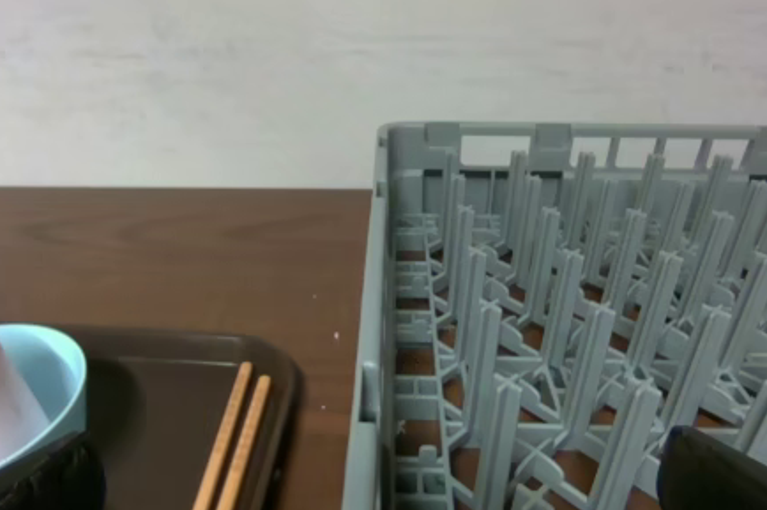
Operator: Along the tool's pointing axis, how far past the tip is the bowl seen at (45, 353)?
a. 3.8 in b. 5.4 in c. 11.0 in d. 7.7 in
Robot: d.
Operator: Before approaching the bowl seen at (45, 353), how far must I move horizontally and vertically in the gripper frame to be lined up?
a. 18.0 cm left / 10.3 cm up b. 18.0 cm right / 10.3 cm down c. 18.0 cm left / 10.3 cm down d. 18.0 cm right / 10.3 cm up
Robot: c.
